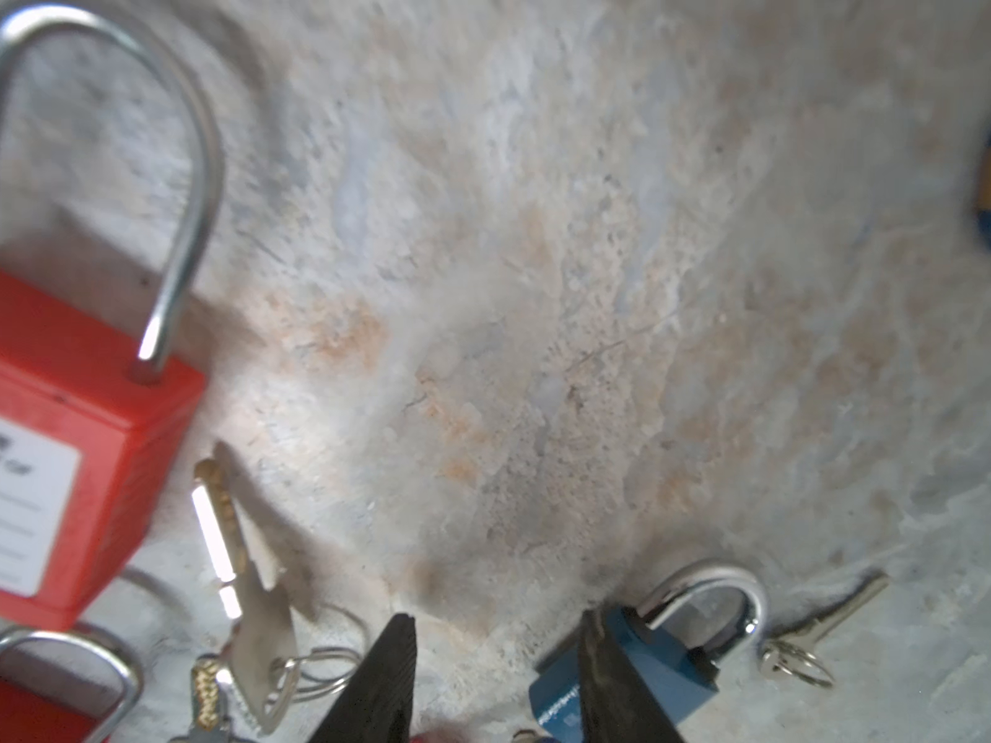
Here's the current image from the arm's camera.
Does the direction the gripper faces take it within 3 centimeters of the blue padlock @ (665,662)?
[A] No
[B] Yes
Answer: A
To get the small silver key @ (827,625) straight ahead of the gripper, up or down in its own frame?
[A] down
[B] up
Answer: A
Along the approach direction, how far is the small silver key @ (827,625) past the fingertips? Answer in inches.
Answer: 0.7 inches
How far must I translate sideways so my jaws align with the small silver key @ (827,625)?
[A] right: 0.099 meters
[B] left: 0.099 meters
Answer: A
